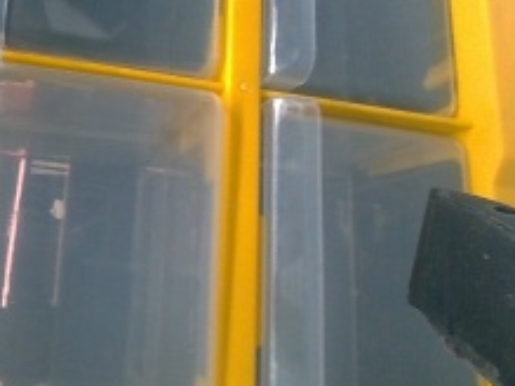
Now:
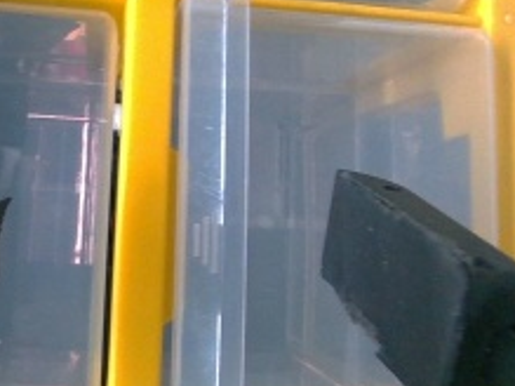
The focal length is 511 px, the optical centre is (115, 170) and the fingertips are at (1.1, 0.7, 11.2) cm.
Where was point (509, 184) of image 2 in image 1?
[234, 221]
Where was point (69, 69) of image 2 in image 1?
out of view
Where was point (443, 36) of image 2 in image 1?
[190, 97]
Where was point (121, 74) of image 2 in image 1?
out of view
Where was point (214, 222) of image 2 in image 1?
out of view
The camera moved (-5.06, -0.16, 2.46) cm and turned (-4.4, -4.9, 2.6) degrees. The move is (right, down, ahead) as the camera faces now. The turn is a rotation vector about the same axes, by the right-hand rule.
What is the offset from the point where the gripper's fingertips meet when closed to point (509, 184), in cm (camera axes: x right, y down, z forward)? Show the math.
Match in image 1: (234, 221)
Lens distortion: small
Corrected for the turn = (234, 221) rotated by (4.4, 4.9, -2.6) degrees = (282, 176)
Shift in x = 282 - 509 = -227 px
Pixels from centre = 282 - 115 = 167 px
Depth = (focal length * move right - pixels from centre * move ahead) / shift = (511 * (-5.06) - 167 * 2.46) / (-227) = (-2585.66 - 410.82) / (-227) = -2996.48 / (-227) = 13.2 cm
Right of the camera = (x - centre x) * depth / focal length = (509 - 115) * 13.2 / 511 = 10.2 cm
Down from the camera = (y - centre y) * depth / focal length = (184 - 170) * 13.2 / 511 = 0.4 cm
Offset = (right, down, depth) - fingertips = (10.2, 0.4, 13.2) - (1.1, 0.7, 11.2) = (9.1, -0.3, 2.0) cm
Between the fingers? no
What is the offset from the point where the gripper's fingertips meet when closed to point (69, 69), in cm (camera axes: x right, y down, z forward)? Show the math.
Match in image 1: out of view, so can't triangulate
Estimated depth ~ 13.6 cm
Right of the camera = (x - centre x) * depth / focal length = (69 - 115) * 13.6 / 511 = -1.2 cm
Down from the camera = (y - centre y) * depth / focal length = (69 - 170) * 13.6 / 511 = -2.7 cm
Offset = (right, down, depth) - fingertips = (-1.2, -2.7, 13.6) - (1.1, 0.7, 11.2) = (-2.3, -3.4, 2.4) cm
Between the fingers? no
